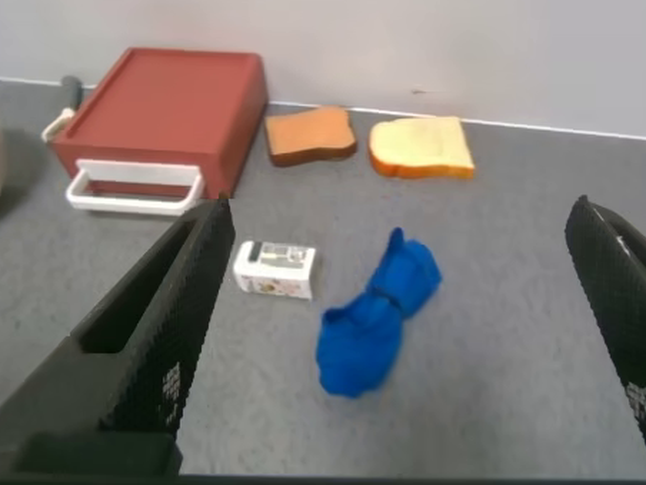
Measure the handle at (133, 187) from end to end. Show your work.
True span ≈ 15.4 cm
Opposite edges: (71, 184), (202, 191)
Span in the image = sqrt((202 - 71)^2 + (191 - 184)^2) = 131 px
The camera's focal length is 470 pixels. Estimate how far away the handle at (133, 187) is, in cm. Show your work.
Depth = focal length * true span / span in the image = 470 * 15.4 / 131 = 55.3 cm
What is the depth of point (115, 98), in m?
0.587
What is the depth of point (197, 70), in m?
0.625
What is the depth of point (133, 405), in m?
0.071
